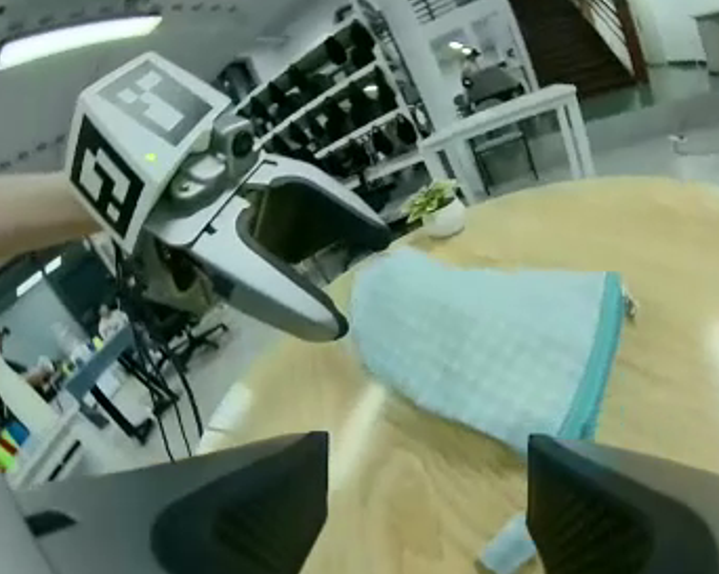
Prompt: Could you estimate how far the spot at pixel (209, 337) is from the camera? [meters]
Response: 3.38 meters.

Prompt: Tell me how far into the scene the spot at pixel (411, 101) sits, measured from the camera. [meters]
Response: 2.51 meters.

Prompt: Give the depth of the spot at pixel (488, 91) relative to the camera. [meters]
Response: 2.57 meters.

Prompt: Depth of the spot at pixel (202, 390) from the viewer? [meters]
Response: 2.56 meters.

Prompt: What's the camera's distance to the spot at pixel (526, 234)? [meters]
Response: 0.32 meters.

